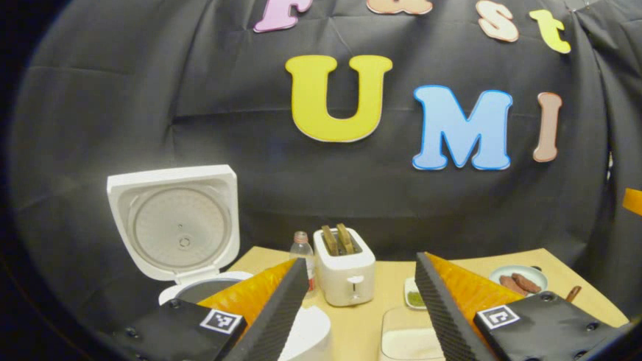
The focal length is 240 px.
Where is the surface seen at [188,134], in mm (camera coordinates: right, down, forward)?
(-560, -198, 848)

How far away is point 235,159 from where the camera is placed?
84.1 cm

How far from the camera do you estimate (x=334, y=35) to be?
0.681m

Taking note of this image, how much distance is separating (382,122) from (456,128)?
0.827 feet

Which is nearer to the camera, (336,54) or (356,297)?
(356,297)

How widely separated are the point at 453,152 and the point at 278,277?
29.12 inches

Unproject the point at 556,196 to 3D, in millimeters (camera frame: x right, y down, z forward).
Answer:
(943, 109, 594)

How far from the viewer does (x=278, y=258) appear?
0.859 m

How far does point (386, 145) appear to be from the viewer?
28.81 inches

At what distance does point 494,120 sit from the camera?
0.617 meters

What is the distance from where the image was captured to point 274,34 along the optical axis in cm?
71.9

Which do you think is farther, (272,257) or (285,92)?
(272,257)

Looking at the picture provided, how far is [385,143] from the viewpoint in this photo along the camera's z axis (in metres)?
0.731

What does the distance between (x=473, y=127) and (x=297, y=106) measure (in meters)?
0.600

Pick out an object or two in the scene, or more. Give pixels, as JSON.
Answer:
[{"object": "rice cooker", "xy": [308, 345]}]

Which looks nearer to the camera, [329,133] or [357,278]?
[357,278]

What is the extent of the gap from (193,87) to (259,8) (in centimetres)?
46.4

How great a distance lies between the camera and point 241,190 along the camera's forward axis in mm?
873
